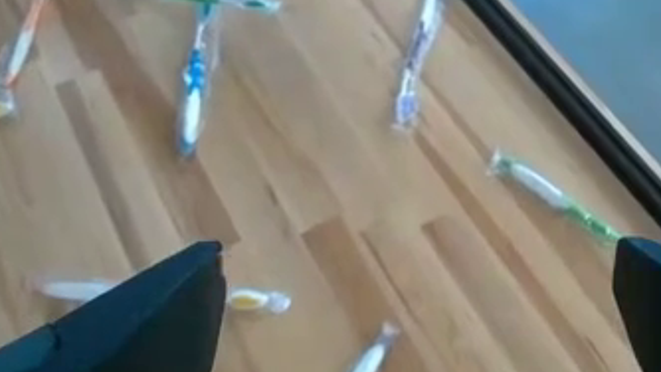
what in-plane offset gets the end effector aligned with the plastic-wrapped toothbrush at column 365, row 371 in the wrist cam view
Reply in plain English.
The horizontal and vertical correction to target the plastic-wrapped toothbrush at column 365, row 371 is 0.6 inches left and 10.5 inches down.
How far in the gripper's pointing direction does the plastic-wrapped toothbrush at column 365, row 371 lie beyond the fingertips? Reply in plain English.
The approach-axis offset between the TCP and the plastic-wrapped toothbrush at column 365, row 371 is 11.6 inches.
